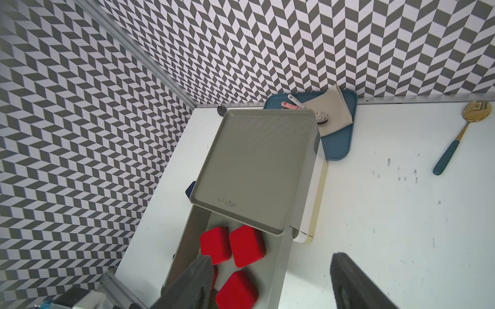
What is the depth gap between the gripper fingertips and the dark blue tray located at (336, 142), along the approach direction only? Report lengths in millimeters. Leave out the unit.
388
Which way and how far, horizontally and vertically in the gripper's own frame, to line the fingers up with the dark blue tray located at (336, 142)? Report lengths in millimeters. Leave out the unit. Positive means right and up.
[205, -80]
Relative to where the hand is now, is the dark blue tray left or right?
right
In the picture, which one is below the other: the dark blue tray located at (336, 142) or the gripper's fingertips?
the gripper's fingertips
